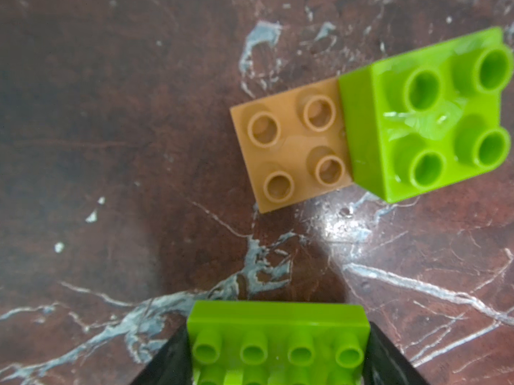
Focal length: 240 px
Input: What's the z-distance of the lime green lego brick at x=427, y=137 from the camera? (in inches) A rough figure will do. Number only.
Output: 2
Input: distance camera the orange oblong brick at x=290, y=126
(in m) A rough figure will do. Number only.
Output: 0.07
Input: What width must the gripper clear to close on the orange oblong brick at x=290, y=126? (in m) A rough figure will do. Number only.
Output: 0.03
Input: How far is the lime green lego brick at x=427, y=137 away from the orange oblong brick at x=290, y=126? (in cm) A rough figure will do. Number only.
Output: 4
